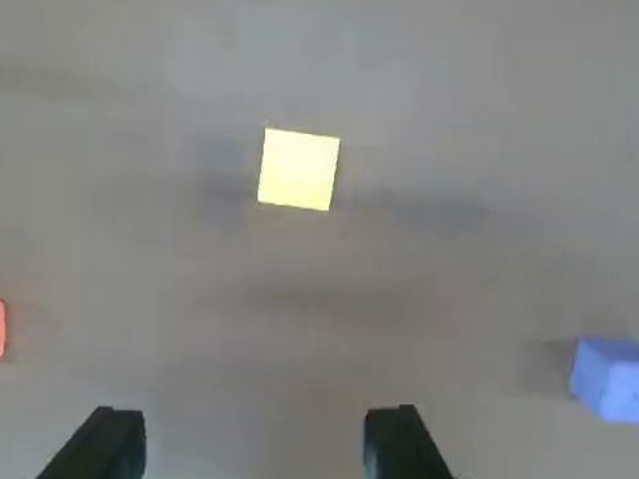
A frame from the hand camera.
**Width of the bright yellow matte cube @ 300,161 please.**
roughly 2.4 inches

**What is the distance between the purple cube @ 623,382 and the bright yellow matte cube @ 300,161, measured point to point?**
Straight line: 14.0 inches.

